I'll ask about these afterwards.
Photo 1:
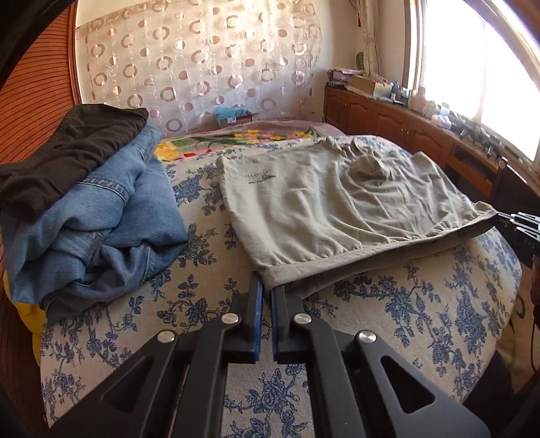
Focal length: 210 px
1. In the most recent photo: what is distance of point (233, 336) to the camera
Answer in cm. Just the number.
7.0
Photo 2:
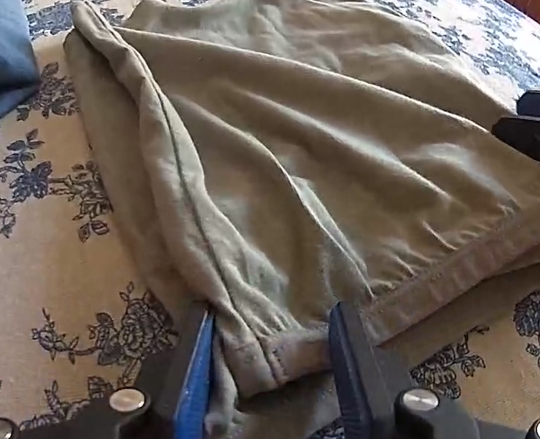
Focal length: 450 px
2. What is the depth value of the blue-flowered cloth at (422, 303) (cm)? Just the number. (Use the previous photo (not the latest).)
14.0
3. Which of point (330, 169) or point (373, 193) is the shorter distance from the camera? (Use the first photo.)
point (373, 193)
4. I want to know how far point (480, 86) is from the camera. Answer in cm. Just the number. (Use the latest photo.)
19.8
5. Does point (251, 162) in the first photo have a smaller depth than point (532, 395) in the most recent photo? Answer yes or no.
No.
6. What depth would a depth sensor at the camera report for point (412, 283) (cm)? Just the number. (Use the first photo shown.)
15.6
